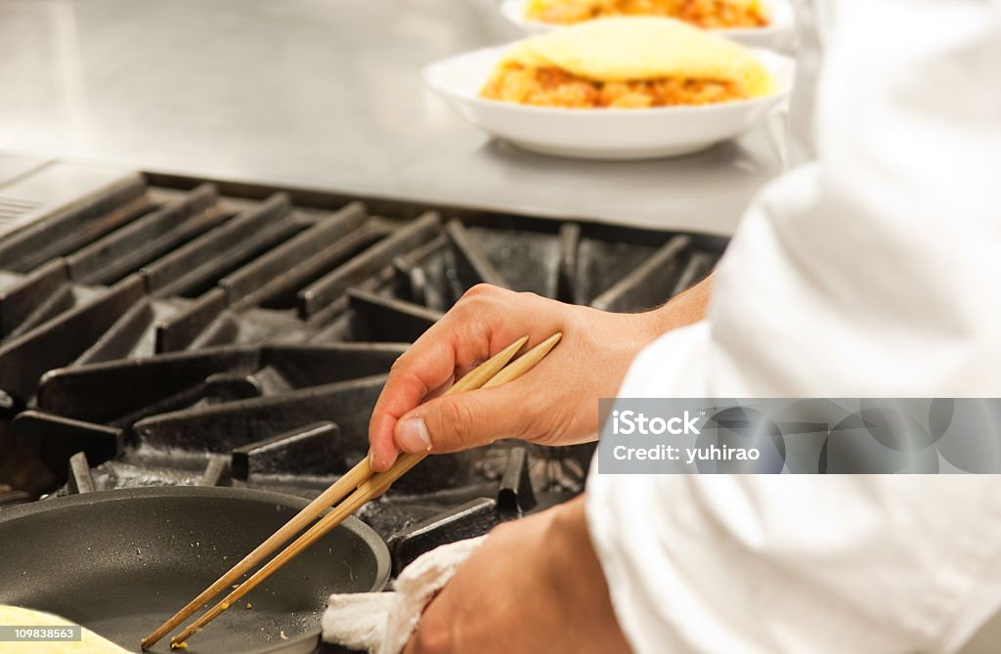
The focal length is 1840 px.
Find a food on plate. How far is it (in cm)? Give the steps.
Location: (628, 68)
Edge pixels: (494, 70), (763, 66)
Size in pixels = sqrt((763 - 494)^2 + (70 - 66)^2) = 269 px
Actual size ≈ 20.5 cm
Distance from the camera = focal length * actual size / size in pixels = 1840 * 20.5 / 269 = 140.2 cm
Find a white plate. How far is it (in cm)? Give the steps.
Location: (600, 121)
Edge pixels: (426, 82), (775, 107)
Size in pixels = sqrt((775 - 426)^2 + (107 - 82)^2) = 350 px
Actual size ≈ 26.4 cm
Distance from the camera = focal length * actual size / size in pixels = 1840 * 26.4 / 350 = 138.8 cm
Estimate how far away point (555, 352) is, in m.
0.933
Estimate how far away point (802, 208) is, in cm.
66.7
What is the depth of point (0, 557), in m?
0.861
